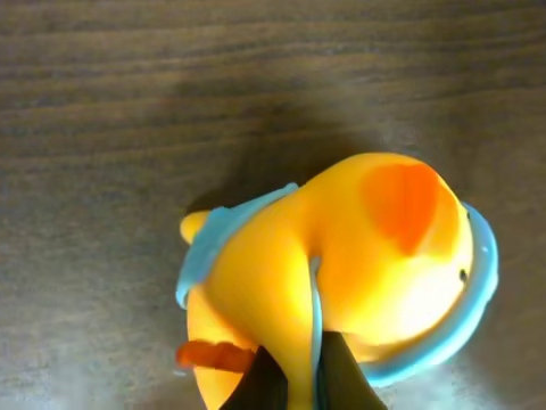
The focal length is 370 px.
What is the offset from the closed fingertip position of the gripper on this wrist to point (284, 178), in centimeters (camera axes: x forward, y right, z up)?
(2.6, -0.4, 4.3)

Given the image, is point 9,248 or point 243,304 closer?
point 243,304

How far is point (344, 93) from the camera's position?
0.118 metres

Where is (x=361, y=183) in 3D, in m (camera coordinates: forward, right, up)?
(0.086, 0.021, 0.005)

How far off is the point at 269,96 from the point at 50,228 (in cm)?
7.7

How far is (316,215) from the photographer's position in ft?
0.287

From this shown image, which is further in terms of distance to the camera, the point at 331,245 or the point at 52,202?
the point at 52,202

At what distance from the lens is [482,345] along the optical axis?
147 mm

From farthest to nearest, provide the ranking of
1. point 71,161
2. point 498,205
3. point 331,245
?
point 498,205
point 71,161
point 331,245

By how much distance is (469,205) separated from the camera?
0.126 meters

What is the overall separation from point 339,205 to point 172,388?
0.308ft

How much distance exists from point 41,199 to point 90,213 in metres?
0.014

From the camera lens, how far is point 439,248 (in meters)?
0.079

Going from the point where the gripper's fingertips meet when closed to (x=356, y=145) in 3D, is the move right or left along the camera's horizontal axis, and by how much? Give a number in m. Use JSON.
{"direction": "right", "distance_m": 0.020}

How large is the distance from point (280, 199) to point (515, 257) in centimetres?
10.7

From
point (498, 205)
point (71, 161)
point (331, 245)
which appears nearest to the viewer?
point (331, 245)

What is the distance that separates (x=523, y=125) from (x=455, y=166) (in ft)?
0.102

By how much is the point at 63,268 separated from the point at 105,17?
0.074 metres

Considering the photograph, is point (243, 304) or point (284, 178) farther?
point (284, 178)

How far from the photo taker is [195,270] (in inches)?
4.01

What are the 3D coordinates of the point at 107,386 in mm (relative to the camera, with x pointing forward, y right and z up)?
(129, -55, -61)

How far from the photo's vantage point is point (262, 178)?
0.120 m

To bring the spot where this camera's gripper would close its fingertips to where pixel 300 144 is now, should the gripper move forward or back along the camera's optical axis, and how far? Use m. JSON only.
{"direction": "forward", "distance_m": 0.024}

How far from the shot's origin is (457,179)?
0.425ft

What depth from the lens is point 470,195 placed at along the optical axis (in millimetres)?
131

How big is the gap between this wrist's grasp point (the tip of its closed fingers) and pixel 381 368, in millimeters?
24

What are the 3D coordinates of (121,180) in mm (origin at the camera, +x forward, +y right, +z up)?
(115, -45, 7)
